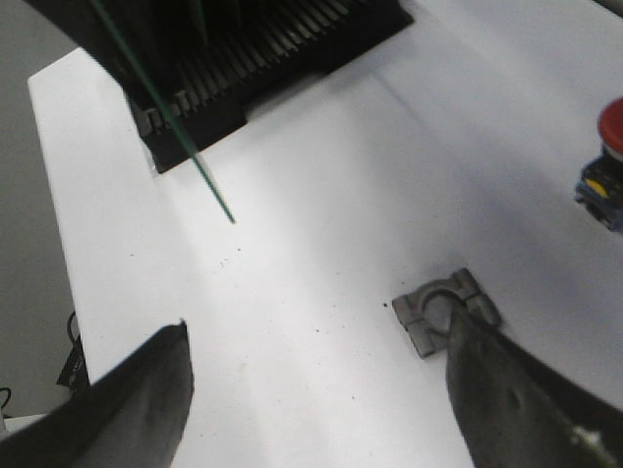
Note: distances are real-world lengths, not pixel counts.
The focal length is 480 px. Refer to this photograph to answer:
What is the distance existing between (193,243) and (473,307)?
216mm

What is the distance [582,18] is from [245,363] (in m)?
0.367

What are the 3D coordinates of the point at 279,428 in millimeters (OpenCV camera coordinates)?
(-20, 118, 300)

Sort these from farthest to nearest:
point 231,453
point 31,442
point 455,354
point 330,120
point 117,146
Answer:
1. point 117,146
2. point 330,120
3. point 231,453
4. point 455,354
5. point 31,442

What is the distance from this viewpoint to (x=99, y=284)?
392 millimetres

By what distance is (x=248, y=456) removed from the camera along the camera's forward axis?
0.976 ft

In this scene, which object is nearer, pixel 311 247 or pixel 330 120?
pixel 311 247

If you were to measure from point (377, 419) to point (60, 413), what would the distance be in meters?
0.237

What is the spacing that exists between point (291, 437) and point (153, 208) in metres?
0.224

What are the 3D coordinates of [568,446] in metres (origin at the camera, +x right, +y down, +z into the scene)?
(0.035, 0.029, 0.066)

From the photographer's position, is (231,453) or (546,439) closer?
(546,439)

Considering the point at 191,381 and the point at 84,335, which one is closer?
the point at 191,381

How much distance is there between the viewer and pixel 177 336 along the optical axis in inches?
4.13

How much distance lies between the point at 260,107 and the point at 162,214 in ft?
0.424

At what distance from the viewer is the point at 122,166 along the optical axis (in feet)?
1.483

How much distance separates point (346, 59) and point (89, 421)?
1.335 feet

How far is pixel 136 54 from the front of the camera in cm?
16.7

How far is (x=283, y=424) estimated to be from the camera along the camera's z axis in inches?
11.83

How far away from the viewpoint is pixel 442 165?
1.163 ft

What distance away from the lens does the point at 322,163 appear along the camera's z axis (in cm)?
38.7

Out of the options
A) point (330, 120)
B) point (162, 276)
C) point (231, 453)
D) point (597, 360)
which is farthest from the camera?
point (330, 120)

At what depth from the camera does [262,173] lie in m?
0.400

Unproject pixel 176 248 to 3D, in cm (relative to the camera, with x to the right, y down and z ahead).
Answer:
(-10.8, 1.1, 38.9)
